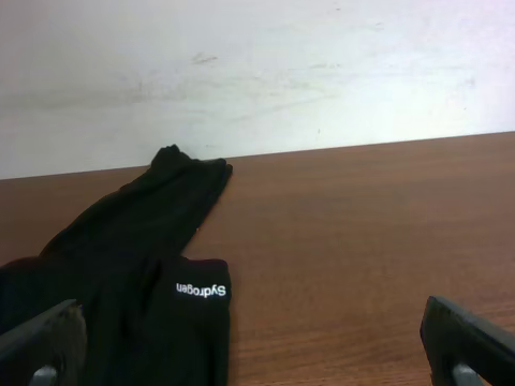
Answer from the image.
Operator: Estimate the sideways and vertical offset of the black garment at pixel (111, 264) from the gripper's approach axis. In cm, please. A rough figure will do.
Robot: 15 centimeters to the left / 15 centimeters down
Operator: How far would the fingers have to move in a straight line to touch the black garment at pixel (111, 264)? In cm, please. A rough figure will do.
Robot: about 30 centimeters
